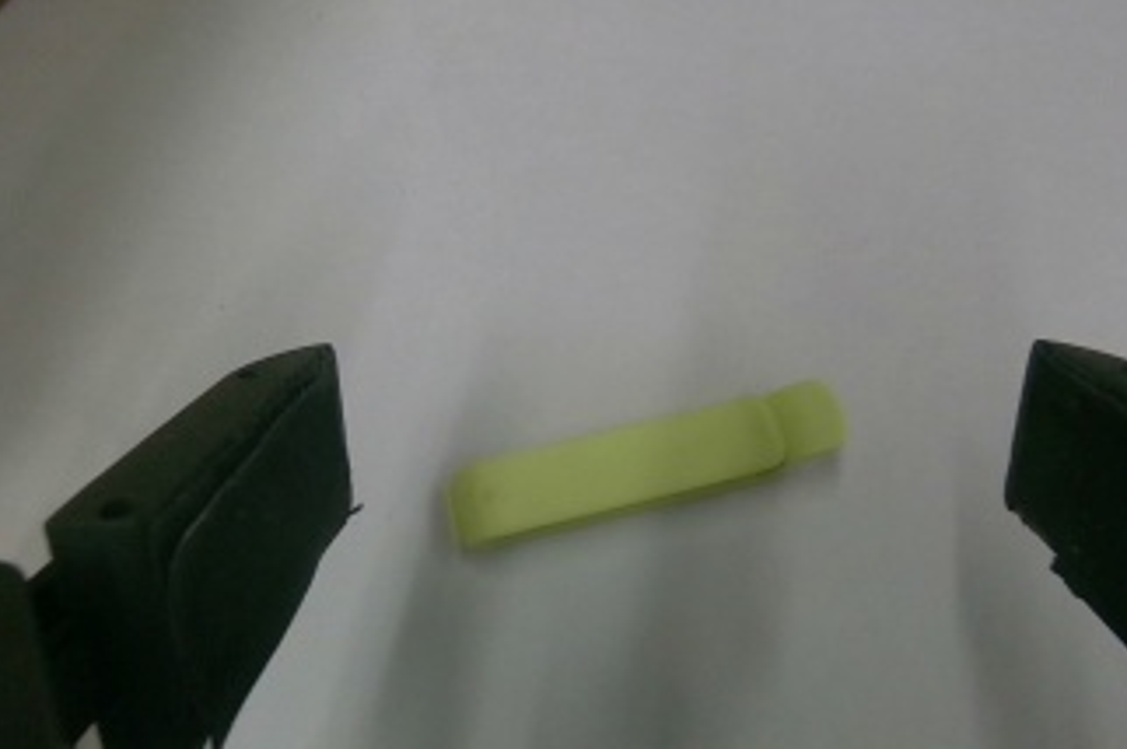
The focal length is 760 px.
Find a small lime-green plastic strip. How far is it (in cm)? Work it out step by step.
Pixel: (649, 467)
Edges: (450, 511), (844, 413)
Span in the image = sqrt((844 - 450)**2 + (511 - 413)**2) = 406 px
Physical span ~ 7.4 cm
Distance = focal length * physical span / span in the image = 760 * 7.4 / 406 = 13.9 cm
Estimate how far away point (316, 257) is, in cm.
15.7
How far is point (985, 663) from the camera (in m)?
0.132
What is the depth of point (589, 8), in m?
0.189
